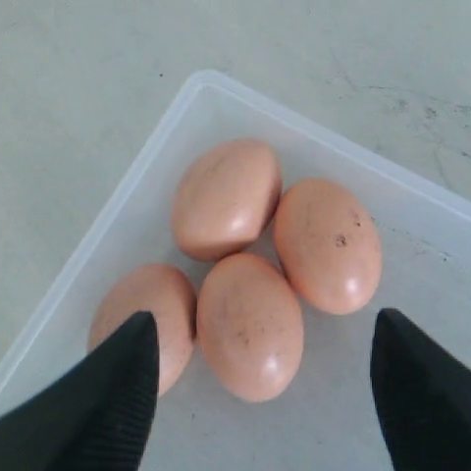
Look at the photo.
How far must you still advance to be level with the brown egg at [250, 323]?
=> 52 mm
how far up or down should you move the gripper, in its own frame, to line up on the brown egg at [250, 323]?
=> down: 28 mm
